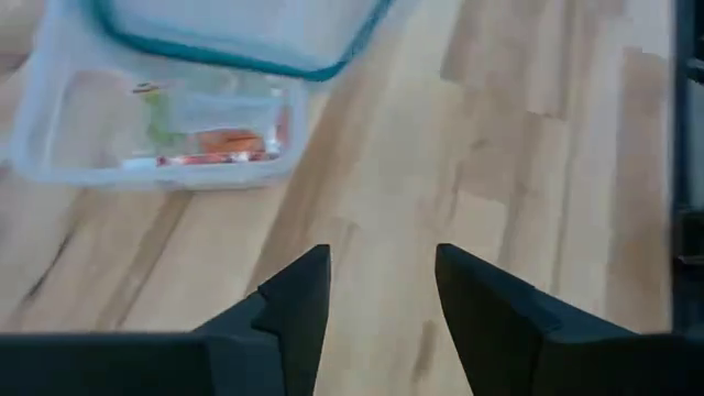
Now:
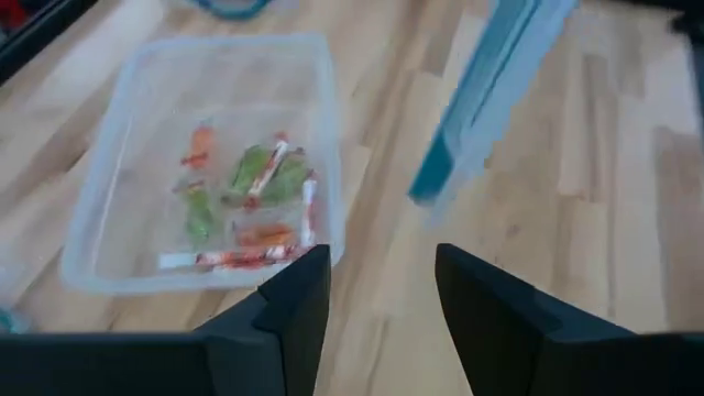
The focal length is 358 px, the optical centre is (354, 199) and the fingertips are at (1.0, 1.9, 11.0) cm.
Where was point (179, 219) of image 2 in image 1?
[141, 120]
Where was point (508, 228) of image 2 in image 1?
[475, 141]
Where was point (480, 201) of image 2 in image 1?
[448, 115]
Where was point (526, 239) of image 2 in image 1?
[491, 153]
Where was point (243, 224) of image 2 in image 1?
[208, 128]
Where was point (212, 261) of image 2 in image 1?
[176, 163]
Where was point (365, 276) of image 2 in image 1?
[330, 184]
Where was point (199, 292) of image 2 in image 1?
[164, 193]
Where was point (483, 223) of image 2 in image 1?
[450, 136]
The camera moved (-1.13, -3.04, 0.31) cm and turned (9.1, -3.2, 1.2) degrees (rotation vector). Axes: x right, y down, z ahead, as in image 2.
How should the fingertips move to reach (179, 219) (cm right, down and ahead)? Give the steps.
Match in image 1: (141, 120)
Lens distortion: small
Without the rotation = (141, 120) rotated by (-9.1, 3.2, -1.2) degrees = (170, 184)
Shift in y = 184 - 219 = -35 px
Pixels from centre = 184 - 199 = -15 px
Depth = (focal length · move down - pixels from centre · move ahead) / shift = (358 · (-3.04) - (-15) · 0.31) / (-35) = (-1088.32 - (-4.65)) / (-35) = -1083.67 / (-35) = 31.0 cm
Right of the camera = (x - centre x) · depth / focal length = (179 - 354) · 31.0 / 358 = -15.2 cm
Down from the camera = (y - centre y) · depth / focal length = (219 - 199) · 31.0 / 358 = 1.7 cm
From the fingertips = (right, down, depth) - fingertips = (-15.2, 1.7, 31.0) - (1.0, 1.9, 11.0) = (-16.2, -0.2, 20.0) cm
Would the fingertips close on that exact spot? no
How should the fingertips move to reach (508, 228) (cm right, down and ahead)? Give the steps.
Match in image 1: (475, 141)
Lens distortion: small
Without the rotation = (475, 141) rotated by (-9.1, 3.2, -1.2) degrees = (495, 195)
Shift in y = 195 - 228 = -33 px
Pixels from centre = 195 - 199 = -4 px
Depth = (focal length · move down - pixels from centre · move ahead) / shift = (358 · (-3.04) - (-4) · 0.31) / (-33) = (-1088.32 - (-1.24)) / (-33) = -1087.08 / (-33) = 32.9 cm
Right of the camera = (x - centre x) · depth / focal length = (508 - 354) · 32.9 / 358 = 14.2 cm
Down from the camera = (y - centre y) · depth / focal length = (228 - 199) · 32.9 / 358 = 2.7 cm
From the fingertips = (right, down, depth) - fingertips = (14.2, 2.7, 32.9) - (1.0, 1.9, 11.0) = (13.2, 0.8, 21.9) cm
Would the fingertips close on that exact spot? no
